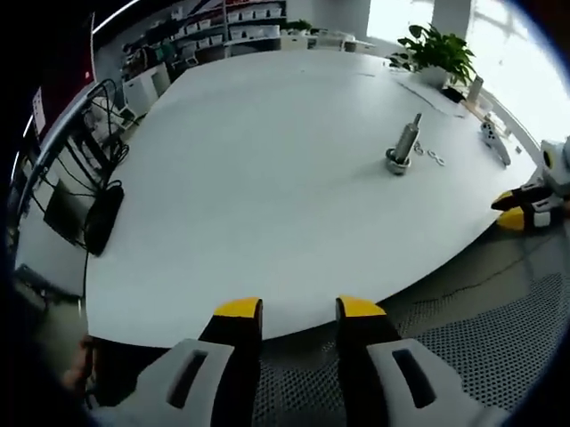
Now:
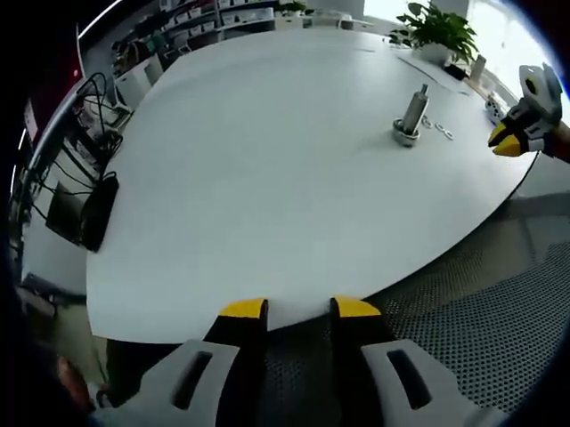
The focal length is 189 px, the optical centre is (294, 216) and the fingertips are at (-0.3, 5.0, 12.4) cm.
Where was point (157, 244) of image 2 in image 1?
[159, 252]
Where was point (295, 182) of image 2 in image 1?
[292, 205]
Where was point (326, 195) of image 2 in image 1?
[320, 219]
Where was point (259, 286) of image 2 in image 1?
[256, 291]
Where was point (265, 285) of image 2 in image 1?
[263, 290]
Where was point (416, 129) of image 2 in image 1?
[407, 158]
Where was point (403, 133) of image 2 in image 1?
[395, 163]
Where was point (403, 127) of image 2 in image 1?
[395, 157]
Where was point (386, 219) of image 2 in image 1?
[376, 243]
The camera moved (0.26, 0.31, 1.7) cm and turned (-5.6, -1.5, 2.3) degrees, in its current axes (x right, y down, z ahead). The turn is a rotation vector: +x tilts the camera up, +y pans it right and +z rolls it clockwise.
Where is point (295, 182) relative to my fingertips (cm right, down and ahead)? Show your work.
Same point in image 1: (292, 205)
Lens distortion: small
Corrected for the turn = (292, 205) rotated by (5.6, 1.5, -2.3) degrees = (296, 186)
Parallax in y = 186 - 182 = 4 px, too small to triangulate
Depth ≈ 16.9 cm
Right of the camera = (x - centre x) × depth / focal length = (295 - 294) × 16.9 / 189 = 0.1 cm
Down from the camera = (y - centre y) × depth / focal length = (182 - 216) × 16.9 / 189 = -3.0 cm
Offset = (right, down, depth) - fingertips = (0.1, -3.0, 16.9) - (-0.3, 5.0, 12.4) = (0.4, -8.0, 4.5) cm
Would the fingertips close on that exact spot? no
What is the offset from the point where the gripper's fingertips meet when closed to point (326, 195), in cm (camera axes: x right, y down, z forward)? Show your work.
Same point in image 1: (320, 219)
Lens distortion: small
Corrected for the turn = (320, 219) rotated by (5.6, 1.5, -2.3) degrees = (325, 199)
Parallax in y = 199 - 195 = 4 px, too small to triangulate
Depth ≈ 16.2 cm
Right of the camera = (x - centre x) × depth / focal length = (326 - 294) × 16.2 / 189 = 2.7 cm
Down from the camera = (y - centre y) × depth / focal length = (195 - 216) × 16.2 / 189 = -1.8 cm
Offset = (right, down, depth) - fingertips = (2.7, -1.8, 16.2) - (-0.3, 5.0, 12.4) = (3.0, -6.8, 3.8) cm
Would the fingertips close on that exact spot? no
